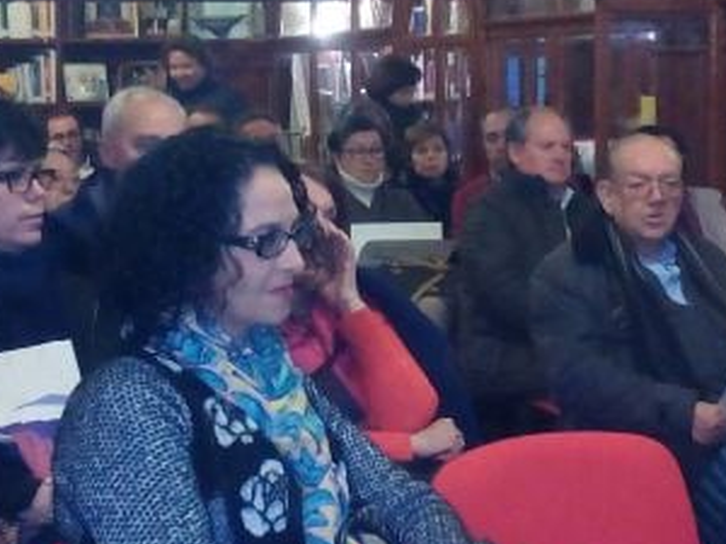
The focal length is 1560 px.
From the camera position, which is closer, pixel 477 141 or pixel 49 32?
pixel 477 141

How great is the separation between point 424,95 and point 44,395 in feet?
17.9

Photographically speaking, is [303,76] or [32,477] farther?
[303,76]

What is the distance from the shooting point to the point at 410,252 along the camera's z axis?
182 inches

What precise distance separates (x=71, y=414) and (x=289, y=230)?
36 cm

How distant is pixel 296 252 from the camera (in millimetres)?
2028

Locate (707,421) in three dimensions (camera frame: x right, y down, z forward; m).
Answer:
(0.75, 0.32, 3.43)

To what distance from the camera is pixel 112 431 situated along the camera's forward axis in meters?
1.84

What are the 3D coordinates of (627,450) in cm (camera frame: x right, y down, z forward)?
(45, 30, 269)

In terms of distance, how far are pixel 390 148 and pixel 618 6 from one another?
109 centimetres

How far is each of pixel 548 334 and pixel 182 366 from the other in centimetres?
182

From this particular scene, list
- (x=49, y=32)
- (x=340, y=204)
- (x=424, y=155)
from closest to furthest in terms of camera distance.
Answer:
1. (x=340, y=204)
2. (x=424, y=155)
3. (x=49, y=32)

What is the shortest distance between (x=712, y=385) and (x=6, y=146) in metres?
1.80

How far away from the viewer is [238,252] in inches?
78.3

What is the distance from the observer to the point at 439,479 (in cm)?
255

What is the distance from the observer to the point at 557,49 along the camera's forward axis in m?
6.75

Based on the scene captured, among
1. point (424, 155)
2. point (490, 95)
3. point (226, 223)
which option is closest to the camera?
point (226, 223)

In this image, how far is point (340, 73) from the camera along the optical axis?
825 cm

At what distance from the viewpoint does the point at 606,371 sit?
3.54m

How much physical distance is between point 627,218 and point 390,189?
197 cm

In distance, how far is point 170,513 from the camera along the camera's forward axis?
71.2 inches

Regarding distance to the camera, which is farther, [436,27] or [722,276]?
[436,27]

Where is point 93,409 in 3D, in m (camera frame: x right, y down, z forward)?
(-0.32, 0.16, 1.88)
